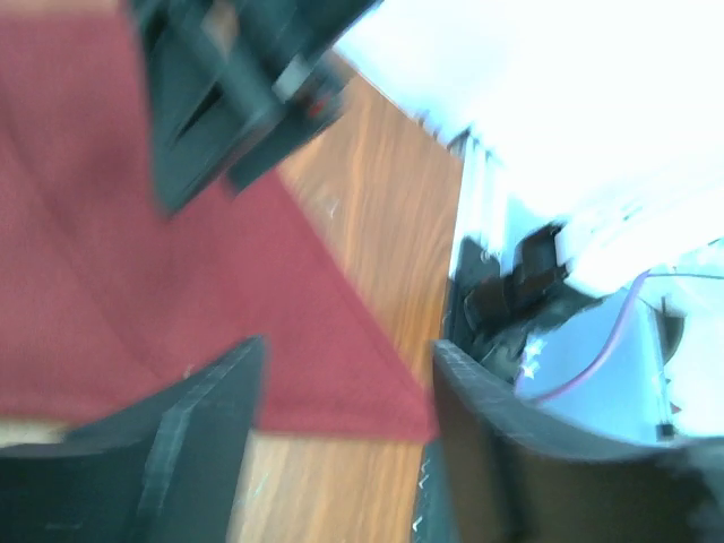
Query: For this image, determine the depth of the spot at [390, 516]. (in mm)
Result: Estimated at 367 mm.
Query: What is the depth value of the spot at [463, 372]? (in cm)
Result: Depth: 11.0 cm.
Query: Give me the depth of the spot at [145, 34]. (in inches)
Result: Approximately 7.1 in.
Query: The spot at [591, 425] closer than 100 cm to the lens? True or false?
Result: True.
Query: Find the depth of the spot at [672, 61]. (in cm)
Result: Estimated at 53.5 cm.
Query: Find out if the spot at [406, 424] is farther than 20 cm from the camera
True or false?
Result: True.
